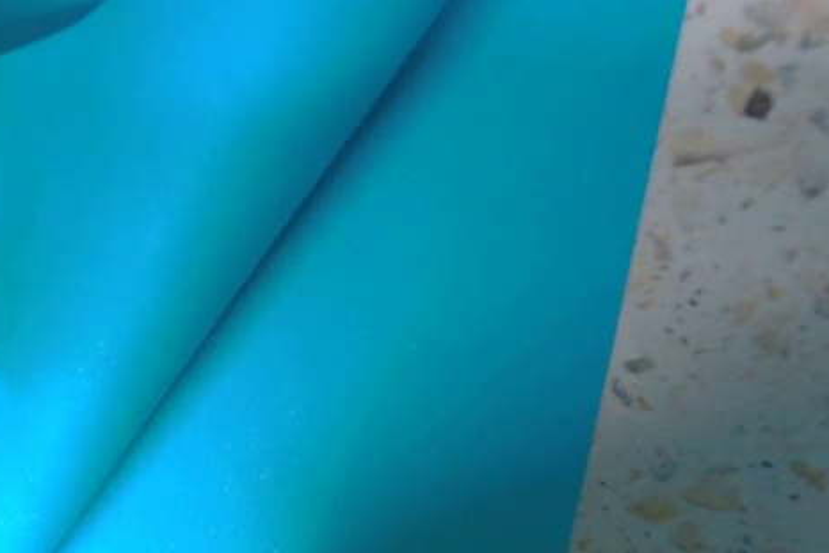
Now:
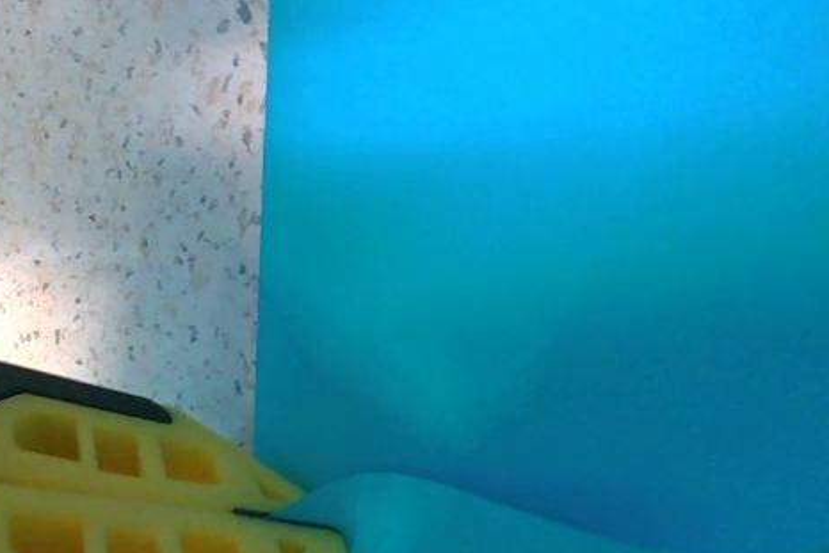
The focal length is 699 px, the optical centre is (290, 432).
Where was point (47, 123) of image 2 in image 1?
out of view
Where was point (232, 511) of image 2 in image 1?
moved
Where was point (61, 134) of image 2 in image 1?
out of view
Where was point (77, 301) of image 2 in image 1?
out of view
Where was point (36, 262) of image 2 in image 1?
out of view
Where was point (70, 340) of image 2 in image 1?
out of view
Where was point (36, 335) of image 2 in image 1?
out of view
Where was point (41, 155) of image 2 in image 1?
out of view
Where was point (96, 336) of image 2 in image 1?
out of view
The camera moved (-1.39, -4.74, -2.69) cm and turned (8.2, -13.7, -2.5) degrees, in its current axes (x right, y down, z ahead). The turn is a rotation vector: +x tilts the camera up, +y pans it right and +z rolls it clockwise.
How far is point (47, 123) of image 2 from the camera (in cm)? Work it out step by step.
In image 1: out of view, so can't triangulate
Depth by eye: about 17.8 cm
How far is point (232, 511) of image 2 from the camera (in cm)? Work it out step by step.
In image 1: it moved, so can't triangulate
Depth by eye: about 11.0 cm
